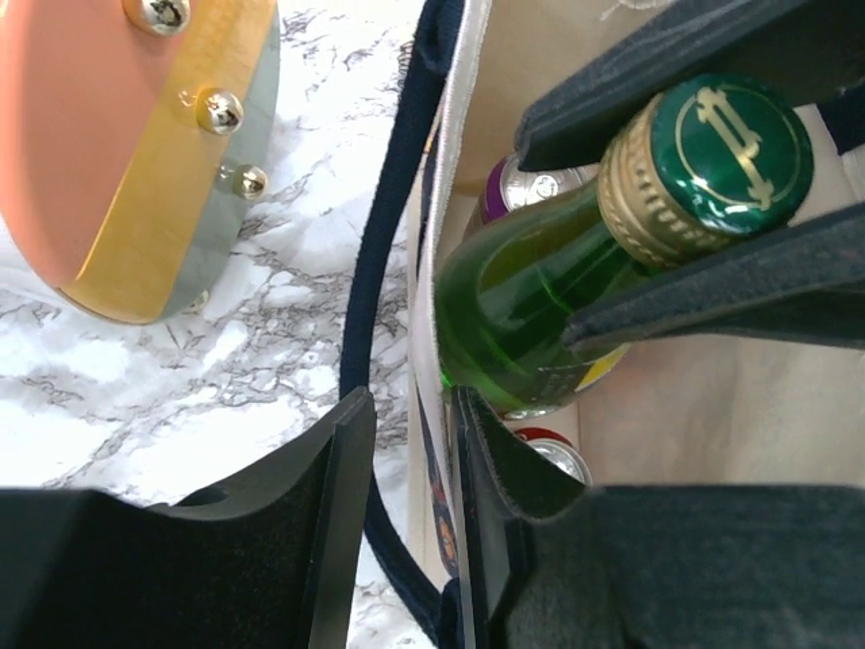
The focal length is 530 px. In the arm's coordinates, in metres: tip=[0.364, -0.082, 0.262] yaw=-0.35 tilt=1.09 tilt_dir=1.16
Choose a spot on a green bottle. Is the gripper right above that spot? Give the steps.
Green bottle: pixel (710, 169)
Where the gripper would land: (384, 427)
Gap right in the image ~ 0.037 m
Gap up in the image ~ 0.026 m
Image right, in the arm's axes = (cos(yaw), sin(yaw)) = (cos(-0.35), sin(-0.35)) = (0.939, -0.343)
Image up, in the arm's axes = (-sin(yaw), cos(yaw)) = (0.343, 0.939)
Move = gap right * image right + gap up * image up = 0.037 * (0.939, -0.343) + 0.026 * (0.343, 0.939) = (0.044, 0.012) m
Target = tip + move = (0.364, -0.082) + (0.044, 0.012) = (0.408, -0.070) m
Distance to move = sqrt(0.044**2 + 0.012**2) = 0.046 m
Lined up (within 0.02 m)? 0.046 >= 0.02, so no
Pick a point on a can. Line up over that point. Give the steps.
Can: pixel (548, 438)
Where the gripper would land: (384, 427)
Gap right in the image ~ 0.086 m
Gap up in the image ~ -0.010 m
Image right, in the arm's axes = (cos(yaw), sin(yaw)) = (cos(-0.35), sin(-0.35)) = (0.939, -0.343)
Image up, in the arm's axes = (-sin(yaw), cos(yaw)) = (0.343, 0.939)
Move = gap right * image right + gap up * image up = 0.086 * (0.939, -0.343) + (-0.010) * (0.343, 0.939) = (0.077, -0.039) m
Target = tip + move = (0.364, -0.082) + (0.077, -0.039) = (0.441, -0.121) m
Distance to move = sqrt(0.077**2 + (-0.039)**2) = 0.086 m
Lined up to begin with (within 0.02 m)? 0.086 >= 0.02, so no
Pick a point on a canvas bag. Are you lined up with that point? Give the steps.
Canvas bag: pixel (698, 409)
Where the gripper would land: (384, 427)
Gap right in the image ~ 0.178 m
Gap up in the image ~ 0.006 m
Image right, in the arm's axes = (cos(yaw), sin(yaw)) = (cos(-0.35), sin(-0.35)) = (0.939, -0.343)
Image up, in the arm's axes = (-sin(yaw), cos(yaw)) = (0.343, 0.939)
Move = gap right * image right + gap up * image up = 0.178 * (0.939, -0.343) + 0.006 * (0.343, 0.939) = (0.169, -0.055) m
Target = tip + move = (0.364, -0.082) + (0.169, -0.055) = (0.533, -0.137) m
Distance to move = sqrt(0.169**2 + (-0.055)**2) = 0.178 m
Lined up (within 0.02 m)? 0.178 >= 0.02, so no
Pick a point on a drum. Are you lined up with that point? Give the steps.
Drum: pixel (139, 102)
Where the gripper would land: (384, 427)
Gap right in the image ~ -0.107 m
Gap up in the image ~ 0.125 m
Image right, in the arm's axes = (cos(yaw), sin(yaw)) = (cos(-0.35), sin(-0.35)) = (0.939, -0.343)
Image up, in the arm's axes = (-sin(yaw), cos(yaw)) = (0.343, 0.939)
Move = gap right * image right + gap up * image up = -0.107 * (0.939, -0.343) + 0.125 * (0.343, 0.939) = (-0.058, 0.154) m
Target = tip + move = (0.364, -0.082) + (-0.058, 0.154) = (0.306, 0.072) m
Distance to move = sqrt((-0.058)**2 + 0.154**2) = 0.165 m
Lined up (within 0.02 m)? 0.165 >= 0.02, so no
